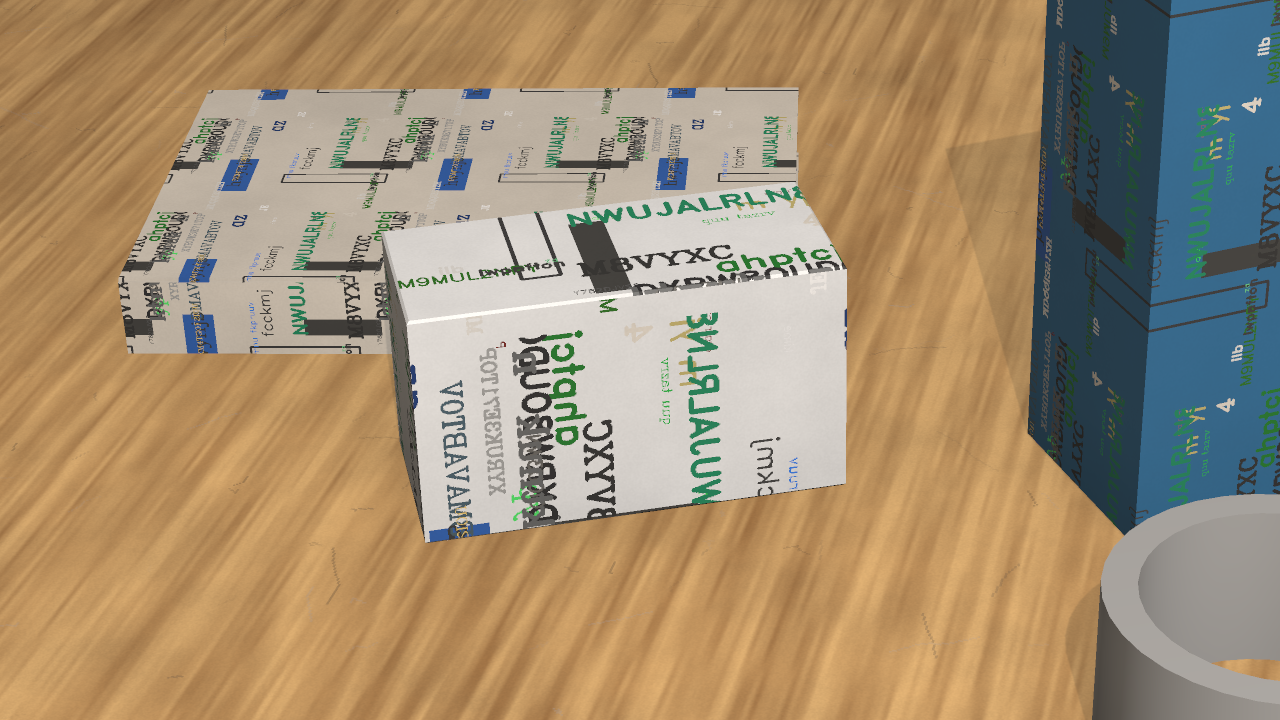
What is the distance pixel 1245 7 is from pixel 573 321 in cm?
20.8

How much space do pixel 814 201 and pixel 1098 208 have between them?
0.774 ft

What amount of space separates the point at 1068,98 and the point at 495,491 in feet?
0.669

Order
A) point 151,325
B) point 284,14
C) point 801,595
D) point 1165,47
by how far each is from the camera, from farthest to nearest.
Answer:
point 284,14
point 151,325
point 801,595
point 1165,47

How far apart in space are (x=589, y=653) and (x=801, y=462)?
0.104 meters

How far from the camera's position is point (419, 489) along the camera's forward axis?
2.662 ft

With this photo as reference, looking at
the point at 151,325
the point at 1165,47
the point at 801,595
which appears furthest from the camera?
the point at 151,325

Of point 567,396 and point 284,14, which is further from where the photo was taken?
point 284,14

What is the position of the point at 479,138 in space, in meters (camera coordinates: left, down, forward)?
(0.059, -0.081, 0.997)

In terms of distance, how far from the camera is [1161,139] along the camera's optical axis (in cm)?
73.7

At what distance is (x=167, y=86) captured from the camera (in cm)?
111.8

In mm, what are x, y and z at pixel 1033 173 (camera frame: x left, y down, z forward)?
(-147, -70, 1022)

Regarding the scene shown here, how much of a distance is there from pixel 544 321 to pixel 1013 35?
1.351ft

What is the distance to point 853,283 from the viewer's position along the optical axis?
95.1 cm

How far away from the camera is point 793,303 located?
80.2cm

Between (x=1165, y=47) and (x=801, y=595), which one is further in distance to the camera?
(x=801, y=595)

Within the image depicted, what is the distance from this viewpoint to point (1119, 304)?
781 millimetres

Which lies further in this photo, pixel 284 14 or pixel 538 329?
pixel 284 14

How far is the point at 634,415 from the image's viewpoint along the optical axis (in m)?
0.809

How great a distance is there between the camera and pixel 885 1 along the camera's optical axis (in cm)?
117.1

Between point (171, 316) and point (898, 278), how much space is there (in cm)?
25.1

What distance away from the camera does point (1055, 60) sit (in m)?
0.789

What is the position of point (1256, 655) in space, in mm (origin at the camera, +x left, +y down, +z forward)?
(-170, 82, 753)
